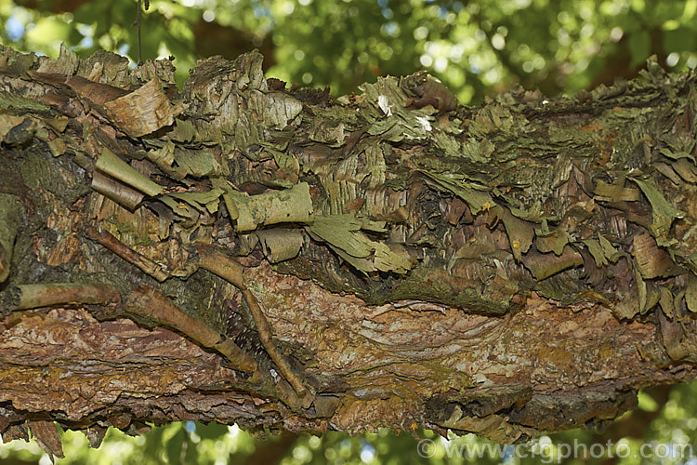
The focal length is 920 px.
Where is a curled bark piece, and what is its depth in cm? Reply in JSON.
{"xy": [255, 309], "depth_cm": 59.0}
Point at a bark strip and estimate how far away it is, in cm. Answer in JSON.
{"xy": [186, 325], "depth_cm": 56.4}
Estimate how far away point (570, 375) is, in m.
0.68
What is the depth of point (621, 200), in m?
0.62
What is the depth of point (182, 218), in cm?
56.0
